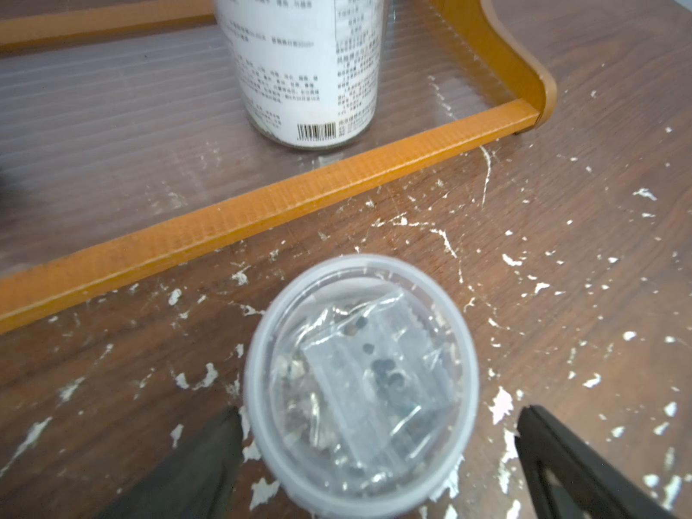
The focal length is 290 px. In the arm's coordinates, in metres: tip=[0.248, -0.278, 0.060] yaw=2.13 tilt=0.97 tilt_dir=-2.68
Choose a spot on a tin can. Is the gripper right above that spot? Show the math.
Tin can: pixel (305, 47)
Where the gripper would land: (375, 420)
Gap right in the image ≈ -0.035 m
Gap up in the image ≈ 0.131 m
Image right, in the arm's axes = (cos(yaw), sin(yaw)) = (cos(2.13), sin(2.13)) = (-0.531, 0.848)
Image up, in the arm's axes = (-sin(yaw), cos(yaw)) = (-0.848, -0.531)
Move = gap right × image right + gap up × image up = -0.035 × (-0.531, 0.848) + 0.131 × (-0.848, -0.531) = (-0.093, -0.099) m
Goal = tip + move = (0.248, -0.278) + (-0.093, -0.099) = (0.155, -0.377) m
Distance to move = √((-0.093)² + (-0.099)²) = 0.136 m
Lined up (within 0.02 m)? 0.136 ≥ 0.02, so no
